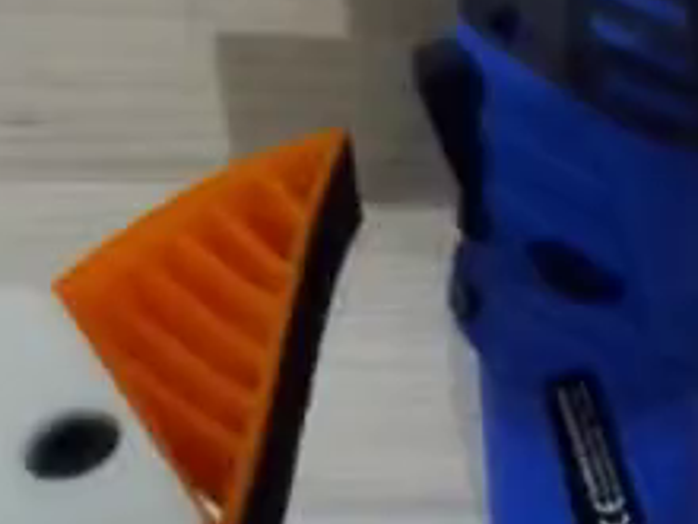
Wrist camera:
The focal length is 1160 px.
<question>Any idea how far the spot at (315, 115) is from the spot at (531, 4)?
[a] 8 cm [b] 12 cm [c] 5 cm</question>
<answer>a</answer>
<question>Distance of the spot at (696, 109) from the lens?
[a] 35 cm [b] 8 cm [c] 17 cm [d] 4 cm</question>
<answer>c</answer>
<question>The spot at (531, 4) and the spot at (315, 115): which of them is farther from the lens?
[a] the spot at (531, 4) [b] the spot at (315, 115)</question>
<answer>b</answer>
